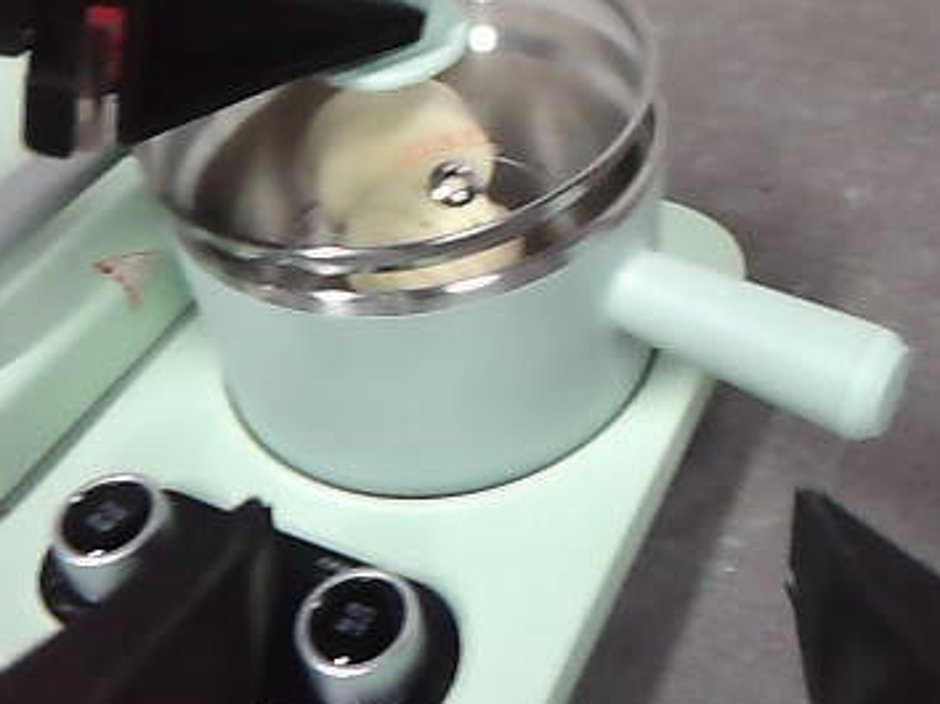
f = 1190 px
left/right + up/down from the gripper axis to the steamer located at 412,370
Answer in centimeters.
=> left by 3.2 / down by 7.9
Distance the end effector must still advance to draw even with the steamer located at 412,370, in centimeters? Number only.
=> 19.2
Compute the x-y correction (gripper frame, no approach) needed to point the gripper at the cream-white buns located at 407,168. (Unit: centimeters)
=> left by 3.5 / down by 3.1
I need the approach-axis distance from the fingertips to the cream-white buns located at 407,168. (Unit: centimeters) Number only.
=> 22.6
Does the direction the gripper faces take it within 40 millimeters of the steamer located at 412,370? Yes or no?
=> no
